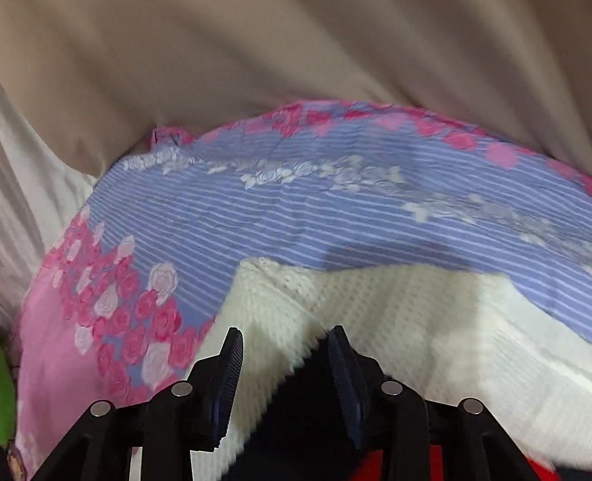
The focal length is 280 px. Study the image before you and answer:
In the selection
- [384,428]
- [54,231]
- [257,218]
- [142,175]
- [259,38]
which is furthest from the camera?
[54,231]

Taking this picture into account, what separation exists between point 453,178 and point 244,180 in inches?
6.92

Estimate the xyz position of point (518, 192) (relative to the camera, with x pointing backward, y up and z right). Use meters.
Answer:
(-0.164, 0.042, 0.171)

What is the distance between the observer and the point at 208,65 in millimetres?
286

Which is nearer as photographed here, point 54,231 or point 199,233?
point 199,233

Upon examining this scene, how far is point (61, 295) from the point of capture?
0.27 meters

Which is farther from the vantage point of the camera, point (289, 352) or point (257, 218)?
point (257, 218)

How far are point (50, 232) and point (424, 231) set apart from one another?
57.3 cm

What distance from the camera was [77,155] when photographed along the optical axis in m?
0.36

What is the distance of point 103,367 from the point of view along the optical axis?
0.614 ft

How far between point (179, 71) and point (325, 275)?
13.19 inches

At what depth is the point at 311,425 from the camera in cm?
10.8

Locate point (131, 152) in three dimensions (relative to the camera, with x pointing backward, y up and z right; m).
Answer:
(-0.412, 0.161, -0.283)

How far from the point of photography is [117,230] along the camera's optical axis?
28.7 centimetres

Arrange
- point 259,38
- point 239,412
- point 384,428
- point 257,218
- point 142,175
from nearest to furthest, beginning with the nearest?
point 384,428, point 239,412, point 257,218, point 259,38, point 142,175

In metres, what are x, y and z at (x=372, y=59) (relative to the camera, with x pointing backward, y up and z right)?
(-0.232, 0.183, 0.077)

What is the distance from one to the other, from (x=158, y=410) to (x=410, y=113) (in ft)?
1.00

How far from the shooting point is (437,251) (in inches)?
6.16

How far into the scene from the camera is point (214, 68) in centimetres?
29.0

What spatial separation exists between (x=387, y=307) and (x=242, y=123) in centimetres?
29.8

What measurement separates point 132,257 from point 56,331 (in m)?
0.16

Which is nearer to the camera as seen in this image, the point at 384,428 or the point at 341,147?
the point at 384,428

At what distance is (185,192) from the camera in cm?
27.2
